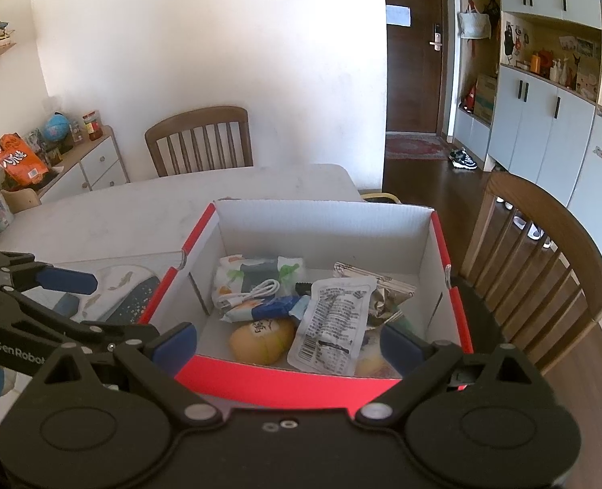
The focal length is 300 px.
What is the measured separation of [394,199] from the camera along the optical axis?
1.352m

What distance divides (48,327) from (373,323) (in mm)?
263

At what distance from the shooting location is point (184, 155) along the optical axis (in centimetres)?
122.3

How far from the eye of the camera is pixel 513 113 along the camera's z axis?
63.41 inches

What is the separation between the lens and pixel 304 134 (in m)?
1.272

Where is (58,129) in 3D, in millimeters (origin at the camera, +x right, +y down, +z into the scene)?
(-1144, -564, 987)

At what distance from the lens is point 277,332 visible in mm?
284

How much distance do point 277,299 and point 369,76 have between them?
115.0 centimetres

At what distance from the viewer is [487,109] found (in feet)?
6.380

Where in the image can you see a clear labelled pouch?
[332, 323]

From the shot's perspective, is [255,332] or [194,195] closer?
[255,332]

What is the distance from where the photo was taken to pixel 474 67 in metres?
2.079

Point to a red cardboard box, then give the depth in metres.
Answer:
(280, 383), 0.202 metres

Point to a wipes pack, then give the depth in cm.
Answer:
(256,273), 34.5 cm

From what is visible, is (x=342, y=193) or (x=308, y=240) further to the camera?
(x=342, y=193)

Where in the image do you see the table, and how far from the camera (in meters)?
[296,182], 0.609 meters

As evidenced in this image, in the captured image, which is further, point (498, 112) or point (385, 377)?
point (498, 112)

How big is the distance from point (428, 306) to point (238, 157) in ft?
3.781

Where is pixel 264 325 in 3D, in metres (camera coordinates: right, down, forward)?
(-0.036, 0.080, 0.286)

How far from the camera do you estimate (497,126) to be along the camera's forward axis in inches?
73.14

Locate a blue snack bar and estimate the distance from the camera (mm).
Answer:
[272,309], 285 mm

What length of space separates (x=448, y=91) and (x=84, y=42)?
2.975 metres

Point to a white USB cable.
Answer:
(252, 293)
